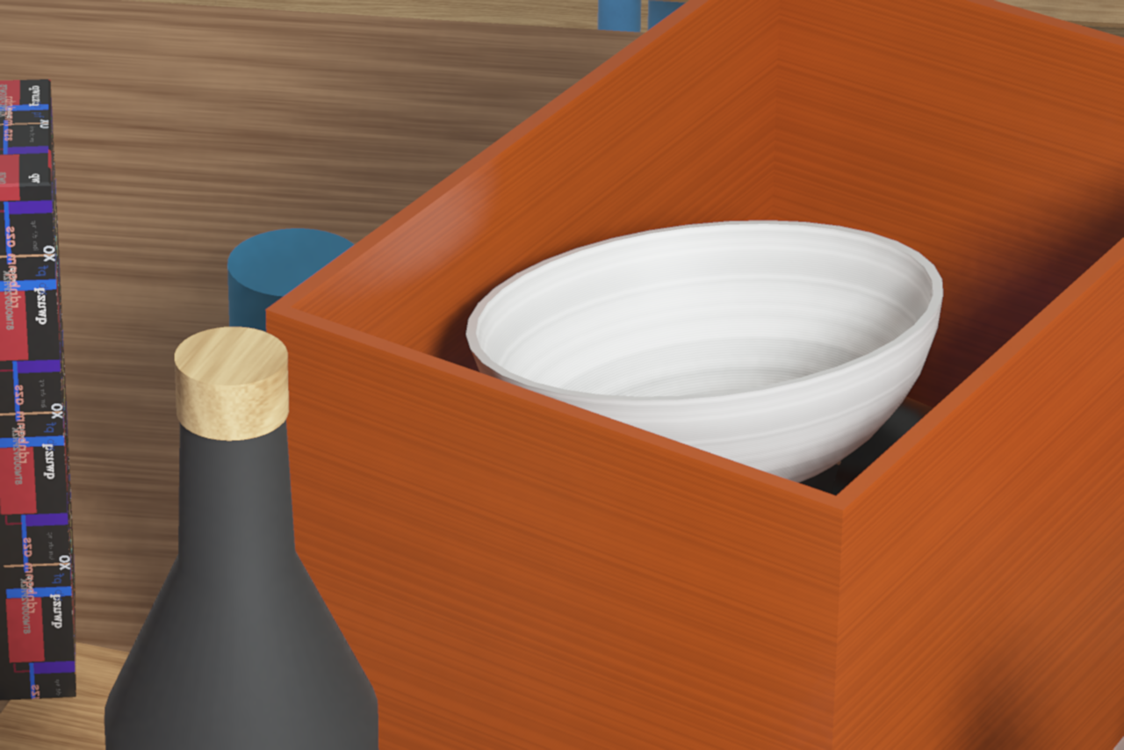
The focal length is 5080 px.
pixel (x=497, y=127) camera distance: 2.08 m
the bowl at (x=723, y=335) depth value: 1.64 m
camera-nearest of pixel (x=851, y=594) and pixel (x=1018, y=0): pixel (x=851, y=594)
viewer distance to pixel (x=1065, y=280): 1.73 m
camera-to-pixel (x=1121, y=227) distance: 1.71 m
